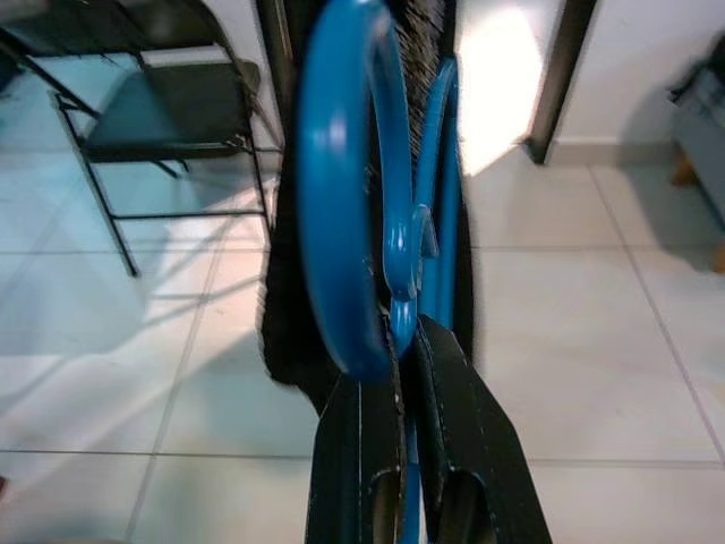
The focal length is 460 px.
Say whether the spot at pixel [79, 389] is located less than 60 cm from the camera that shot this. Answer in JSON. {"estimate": false}
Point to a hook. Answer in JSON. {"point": [346, 192]}
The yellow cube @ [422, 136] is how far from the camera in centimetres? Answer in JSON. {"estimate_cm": null}
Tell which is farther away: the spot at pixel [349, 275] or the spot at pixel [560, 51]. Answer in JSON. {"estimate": "spot at pixel [560, 51]"}
